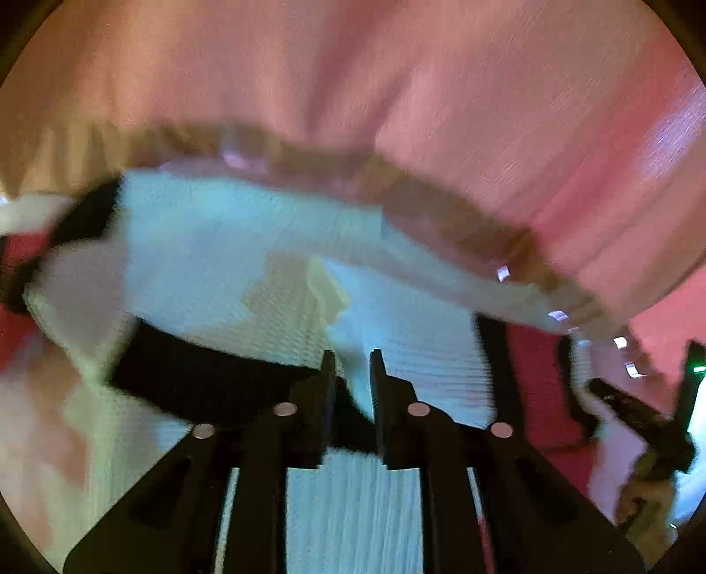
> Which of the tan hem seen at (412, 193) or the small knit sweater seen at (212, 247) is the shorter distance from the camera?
Should be the small knit sweater.
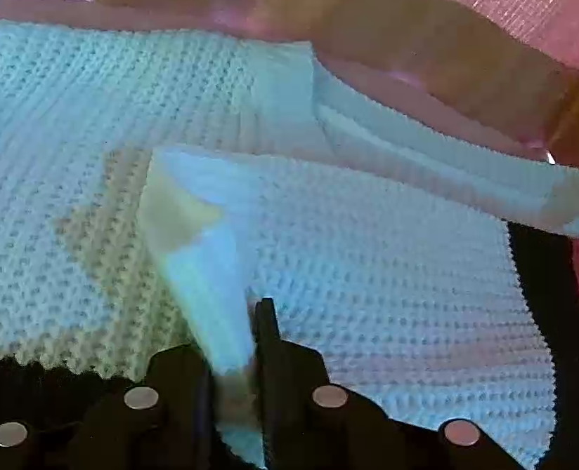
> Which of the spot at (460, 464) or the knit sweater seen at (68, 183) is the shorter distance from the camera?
Should be the spot at (460, 464).
